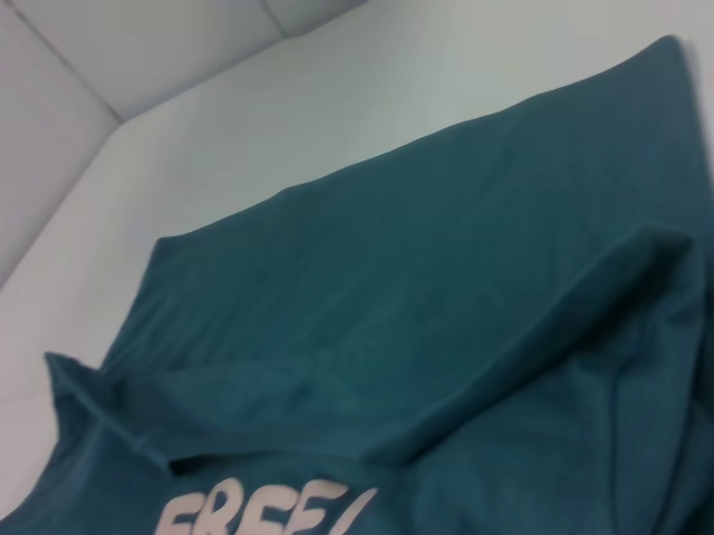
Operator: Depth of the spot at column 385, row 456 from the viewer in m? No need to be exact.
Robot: That's 0.37 meters.
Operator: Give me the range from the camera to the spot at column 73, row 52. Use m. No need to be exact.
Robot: The spot at column 73, row 52 sits about 1.10 meters away.
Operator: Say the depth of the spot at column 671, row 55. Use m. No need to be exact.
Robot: About 0.46 meters.
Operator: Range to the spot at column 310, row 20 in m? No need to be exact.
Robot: Around 0.94 meters.
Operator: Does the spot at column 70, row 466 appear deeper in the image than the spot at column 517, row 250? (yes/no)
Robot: yes
